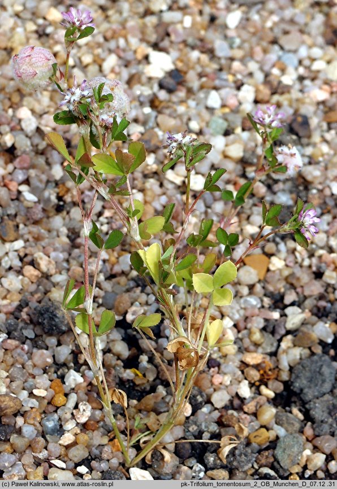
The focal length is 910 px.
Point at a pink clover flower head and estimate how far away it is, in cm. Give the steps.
Pixel: (33, 67)
Edge pixels: (31, 46), (35, 90)
Size in the image = √((35 − 31)² + (90 − 46)²) = 44 px
True size ≈ 1.1 cm
Depth = focal length × true size / size in the image = 910 × 1.1 / 44 = 22.8 cm
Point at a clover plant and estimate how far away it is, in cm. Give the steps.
Pixel: (155, 231)
Edge pixels: (87, 11), (182, 411)
Size in the image = √((182 − 87)² + (411 − 11)²) = 411 px
True size ≈ 10.1 cm
Depth = focal length × true size / size in the image = 910 × 10.1 / 411 = 22.4 cm
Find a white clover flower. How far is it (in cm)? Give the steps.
Pixel: (117, 100)
Edge pixels: (100, 76), (122, 118)
Size in the image = √((122 − 100)² + (118 − 76)²) = 47 px
True size ≈ 1.1 cm
Depth = focal length × true size / size in the image = 910 × 1.1 / 47 = 21.3 cm
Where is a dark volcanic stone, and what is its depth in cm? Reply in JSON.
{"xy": [289, 450], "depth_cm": 24.6}
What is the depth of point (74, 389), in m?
0.249
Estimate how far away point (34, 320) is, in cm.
25.7
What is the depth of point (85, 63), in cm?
32.2
